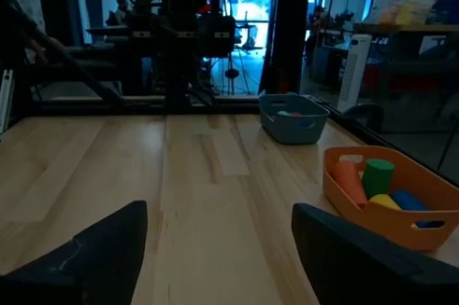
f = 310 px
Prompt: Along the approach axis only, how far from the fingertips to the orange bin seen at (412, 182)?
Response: 24.4 cm

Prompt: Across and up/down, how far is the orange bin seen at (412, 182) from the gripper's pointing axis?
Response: 25.6 cm to the right, 9.7 cm down

